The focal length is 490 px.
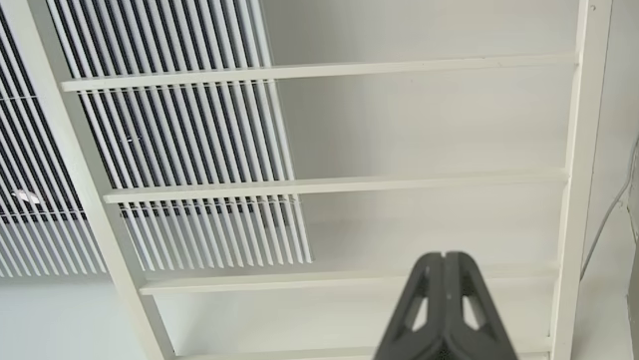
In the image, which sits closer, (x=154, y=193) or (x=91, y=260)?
(x=154, y=193)

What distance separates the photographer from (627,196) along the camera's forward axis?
0.905 metres

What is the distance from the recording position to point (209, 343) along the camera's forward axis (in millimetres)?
1055

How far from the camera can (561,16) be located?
32.67 inches

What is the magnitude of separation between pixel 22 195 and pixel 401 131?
0.771m

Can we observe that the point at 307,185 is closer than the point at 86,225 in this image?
Yes

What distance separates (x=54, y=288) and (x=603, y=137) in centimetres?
122.1

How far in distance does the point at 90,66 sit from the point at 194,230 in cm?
30.9

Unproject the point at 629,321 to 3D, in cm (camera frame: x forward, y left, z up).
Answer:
(87.9, -63.2, -28.8)

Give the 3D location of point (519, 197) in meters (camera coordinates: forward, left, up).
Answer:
(0.975, -0.421, -0.033)

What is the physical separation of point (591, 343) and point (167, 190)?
33.56 inches

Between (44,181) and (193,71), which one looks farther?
(44,181)

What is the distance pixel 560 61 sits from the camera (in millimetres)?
666

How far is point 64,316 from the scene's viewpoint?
1174 millimetres

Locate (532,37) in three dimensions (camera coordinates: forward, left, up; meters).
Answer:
(0.856, -0.387, 0.265)

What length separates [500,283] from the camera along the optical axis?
958 millimetres

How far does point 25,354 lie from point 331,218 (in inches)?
28.30

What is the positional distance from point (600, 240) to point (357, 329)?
1.810 ft

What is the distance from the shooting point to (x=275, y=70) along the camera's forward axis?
76.9 cm

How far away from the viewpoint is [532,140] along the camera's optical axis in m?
0.925

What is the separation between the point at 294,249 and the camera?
0.944 m
